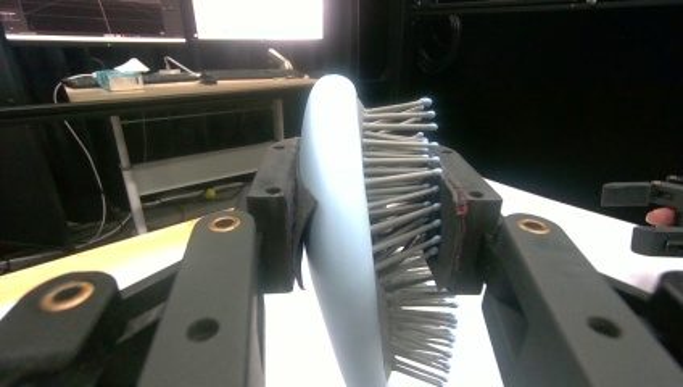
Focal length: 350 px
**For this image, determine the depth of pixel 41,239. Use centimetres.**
136.1 centimetres.

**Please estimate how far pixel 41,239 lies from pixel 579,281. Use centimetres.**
Roughly 179.2 centimetres in a straight line.

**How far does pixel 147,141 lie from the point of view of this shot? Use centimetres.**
158.6 centimetres from the camera.

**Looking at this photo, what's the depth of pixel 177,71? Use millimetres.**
Close to 1555 millimetres.

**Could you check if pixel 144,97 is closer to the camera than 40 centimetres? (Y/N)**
N.

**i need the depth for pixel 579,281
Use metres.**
0.063 metres.

